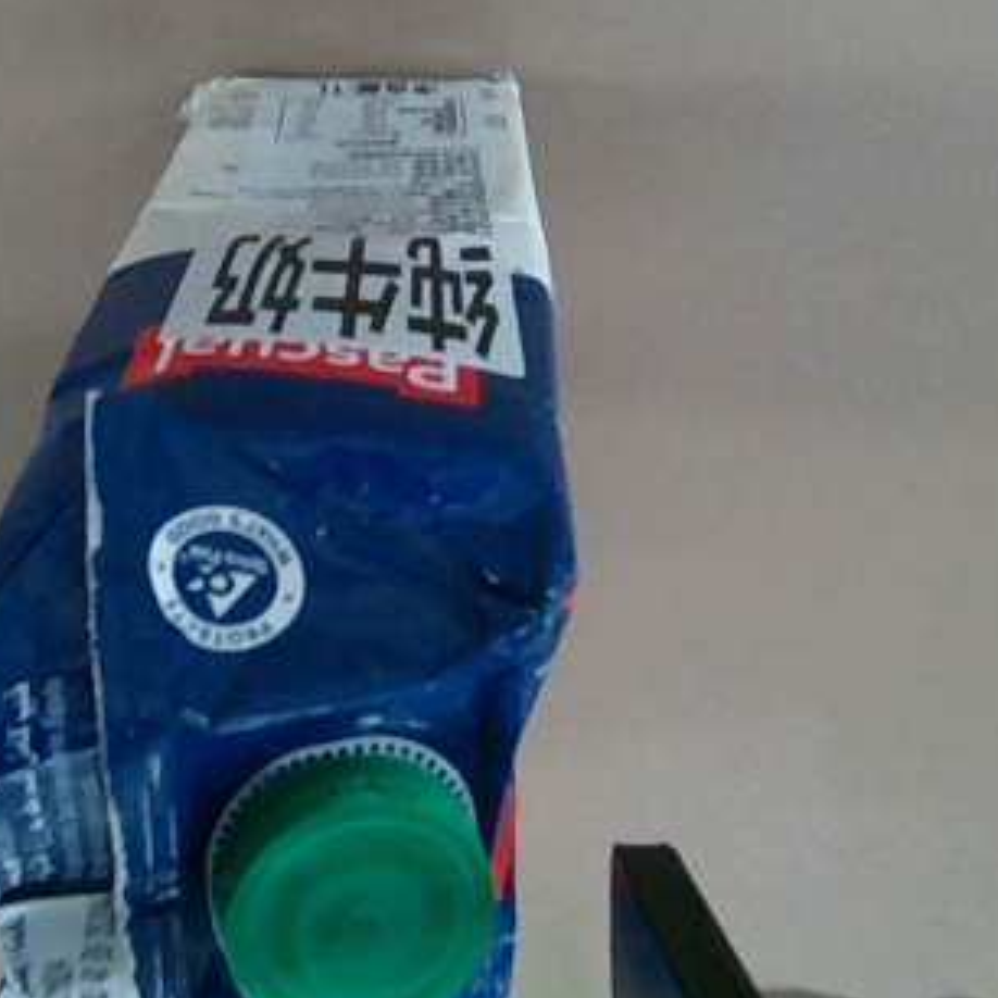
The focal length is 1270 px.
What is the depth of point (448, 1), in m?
0.284
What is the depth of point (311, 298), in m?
0.177
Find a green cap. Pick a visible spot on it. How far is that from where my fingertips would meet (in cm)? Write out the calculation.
Where the fingertips would meet: pixel (240, 869), depth ≈ 16.4 cm
Green cap: pixel (347, 931), depth ≈ 13.0 cm
Forward = object depth − fingertip depth = 13.0 − 16.4 = -3.4 cm
Right of the fingertips ≈ 1.3 cm
Down from the fingertips ≈ -0.6 cm
Straight-line distance = √(forward² + right² + down²) = √((-3.4)² + 1.3² + (-0.6)²) = 3.7 cm
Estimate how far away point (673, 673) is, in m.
0.369
